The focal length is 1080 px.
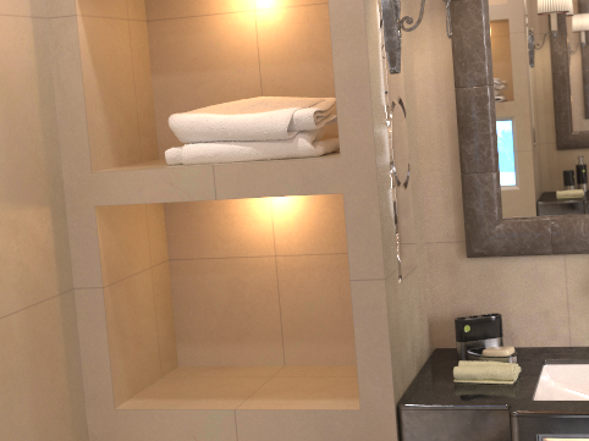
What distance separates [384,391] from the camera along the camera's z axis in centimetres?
241

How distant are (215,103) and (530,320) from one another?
3.27 feet

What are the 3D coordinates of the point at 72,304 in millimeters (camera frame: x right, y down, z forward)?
(-524, 198, 2604)

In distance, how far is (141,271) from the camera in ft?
9.13

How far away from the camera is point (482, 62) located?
2700 mm

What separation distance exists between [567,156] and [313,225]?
669mm

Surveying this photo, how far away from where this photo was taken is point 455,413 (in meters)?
2.38

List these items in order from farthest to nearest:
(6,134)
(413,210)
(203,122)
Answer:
(413,210)
(203,122)
(6,134)

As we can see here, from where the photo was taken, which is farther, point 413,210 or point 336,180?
point 413,210

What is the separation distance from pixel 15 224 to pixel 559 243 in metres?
1.31

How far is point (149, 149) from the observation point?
2.86 meters

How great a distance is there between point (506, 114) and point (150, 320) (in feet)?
3.46

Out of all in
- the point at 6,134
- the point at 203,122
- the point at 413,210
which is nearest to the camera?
the point at 6,134

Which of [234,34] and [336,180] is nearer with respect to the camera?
[336,180]

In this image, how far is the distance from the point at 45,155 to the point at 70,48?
257mm

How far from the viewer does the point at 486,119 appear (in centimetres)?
272

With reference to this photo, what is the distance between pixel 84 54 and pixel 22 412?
822 mm

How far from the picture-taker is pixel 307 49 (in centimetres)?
274

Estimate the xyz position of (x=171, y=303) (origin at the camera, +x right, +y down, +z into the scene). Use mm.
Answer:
(-330, 223, 2952)

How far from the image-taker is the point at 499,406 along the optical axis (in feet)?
7.69

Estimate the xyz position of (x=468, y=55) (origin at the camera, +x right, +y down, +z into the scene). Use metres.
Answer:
(0.44, -0.42, 2.70)

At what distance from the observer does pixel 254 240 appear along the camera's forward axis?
2.86 meters

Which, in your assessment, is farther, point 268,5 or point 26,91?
point 268,5
